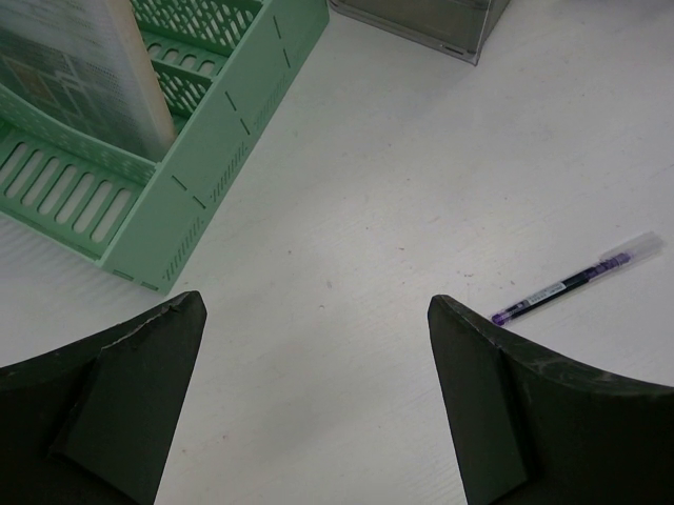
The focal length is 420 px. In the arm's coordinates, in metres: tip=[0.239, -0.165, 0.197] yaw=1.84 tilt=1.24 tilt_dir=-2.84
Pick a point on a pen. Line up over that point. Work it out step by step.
Pen: pixel (574, 282)
Where the gripper would land: (350, 359)
Error right in the picture ≈ 0.170 m
Error up in the picture ≈ 0.053 m
Picture right, in the arm's axes = (cos(yaw), sin(yaw)) = (cos(1.84), sin(1.84)) = (-0.266, 0.964)
Picture up, in the arm's axes = (-sin(yaw), cos(yaw)) = (-0.964, -0.266)
Move = error right × picture right + error up × picture up = 0.170 × (-0.266, 0.964) + 0.053 × (-0.964, -0.266) = (-0.096, 0.150) m
Target = tip + move = (0.239, -0.165) + (-0.096, 0.150) = (0.143, -0.015) m
Length of the move = √((-0.096)² + 0.150²) = 0.178 m
Lined up before the move (within 0.02 m)? 0.178 ≥ 0.02, so no
